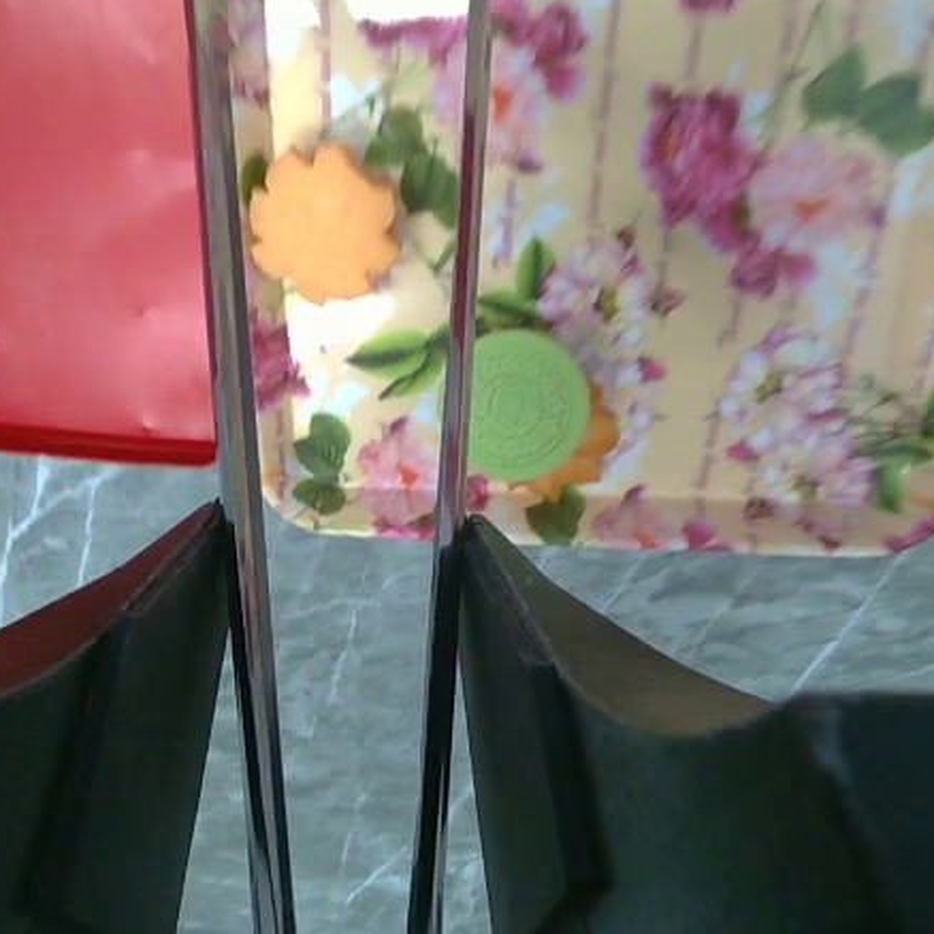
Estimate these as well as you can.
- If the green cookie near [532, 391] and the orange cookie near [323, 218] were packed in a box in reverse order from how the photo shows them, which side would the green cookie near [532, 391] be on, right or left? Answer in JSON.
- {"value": "left"}
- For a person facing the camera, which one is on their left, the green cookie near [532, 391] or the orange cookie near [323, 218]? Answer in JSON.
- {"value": "the green cookie"}
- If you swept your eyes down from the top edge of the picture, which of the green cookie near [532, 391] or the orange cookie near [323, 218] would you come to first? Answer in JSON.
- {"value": "the orange cookie"}
